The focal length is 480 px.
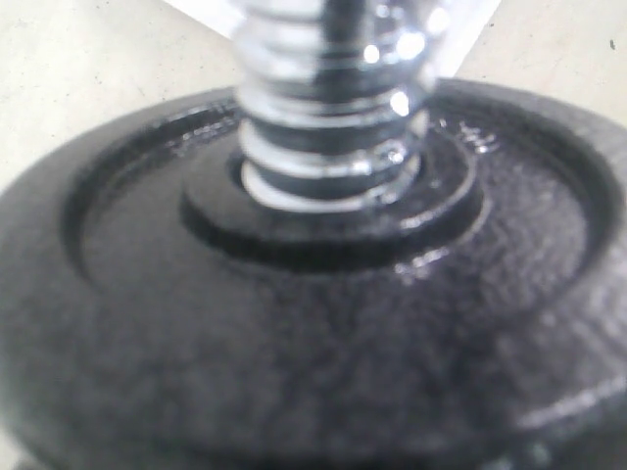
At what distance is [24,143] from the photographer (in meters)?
0.279

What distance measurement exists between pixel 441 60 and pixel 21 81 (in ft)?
0.772

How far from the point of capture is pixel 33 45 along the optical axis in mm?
281

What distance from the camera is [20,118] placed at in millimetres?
280

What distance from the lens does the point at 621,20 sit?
230 millimetres

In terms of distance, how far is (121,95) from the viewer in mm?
270

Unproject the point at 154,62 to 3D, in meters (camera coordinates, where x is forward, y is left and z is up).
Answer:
(0.268, 0.087, 0.083)

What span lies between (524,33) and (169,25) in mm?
184

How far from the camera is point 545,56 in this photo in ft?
0.764

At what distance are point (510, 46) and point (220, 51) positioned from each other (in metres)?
0.148

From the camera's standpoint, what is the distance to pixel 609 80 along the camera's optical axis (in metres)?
0.228

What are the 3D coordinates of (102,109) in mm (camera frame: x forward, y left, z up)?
(271, 117, 58)

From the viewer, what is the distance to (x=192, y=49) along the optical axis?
264 mm

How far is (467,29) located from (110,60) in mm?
192

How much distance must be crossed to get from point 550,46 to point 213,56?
0.170 meters

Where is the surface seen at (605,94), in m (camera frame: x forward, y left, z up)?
(0.228, -0.138, 0.056)

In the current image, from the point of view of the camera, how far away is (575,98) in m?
0.230

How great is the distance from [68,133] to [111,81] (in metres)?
0.038
